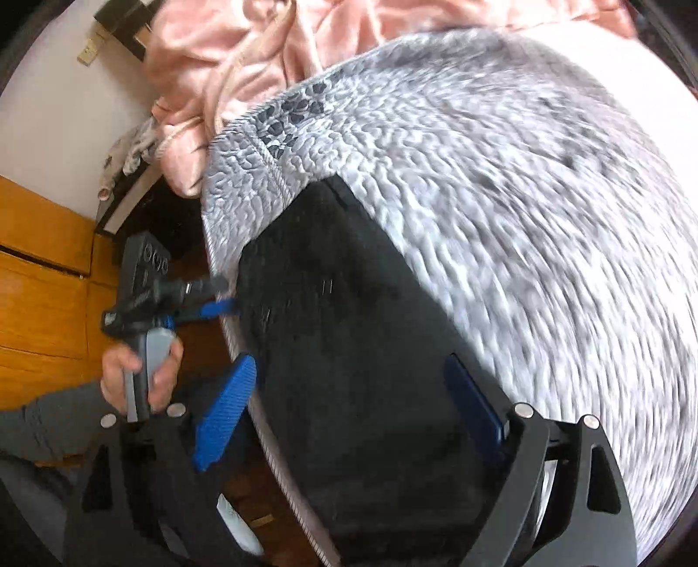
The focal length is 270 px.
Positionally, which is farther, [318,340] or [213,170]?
[213,170]

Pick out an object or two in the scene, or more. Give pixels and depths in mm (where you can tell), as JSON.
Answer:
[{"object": "grey quilted mattress", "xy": [545, 209], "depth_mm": 231}, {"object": "pink blanket", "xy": [244, 57]}, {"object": "black pants", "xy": [362, 349], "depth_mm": 234}, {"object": "wooden floor", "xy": [39, 278]}]

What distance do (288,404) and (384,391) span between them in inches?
4.34

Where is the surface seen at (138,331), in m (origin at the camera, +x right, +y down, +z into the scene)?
(-0.232, 0.050, 0.224)

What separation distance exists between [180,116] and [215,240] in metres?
0.225

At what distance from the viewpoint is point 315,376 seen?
0.252m

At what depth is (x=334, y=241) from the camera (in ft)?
0.833

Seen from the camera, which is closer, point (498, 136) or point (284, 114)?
point (498, 136)

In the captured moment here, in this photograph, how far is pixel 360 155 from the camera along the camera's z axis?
31.7cm

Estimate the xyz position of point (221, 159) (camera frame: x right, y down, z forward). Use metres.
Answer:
(-0.197, -0.194, 0.345)

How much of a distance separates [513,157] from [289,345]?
33.7cm

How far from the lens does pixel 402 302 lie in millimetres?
231

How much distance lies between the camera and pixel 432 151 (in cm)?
28.5

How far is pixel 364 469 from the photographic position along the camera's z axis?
216 millimetres

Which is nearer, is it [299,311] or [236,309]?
[299,311]

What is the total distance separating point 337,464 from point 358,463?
2.5 cm

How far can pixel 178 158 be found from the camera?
323mm

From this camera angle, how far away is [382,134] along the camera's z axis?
1.025 ft
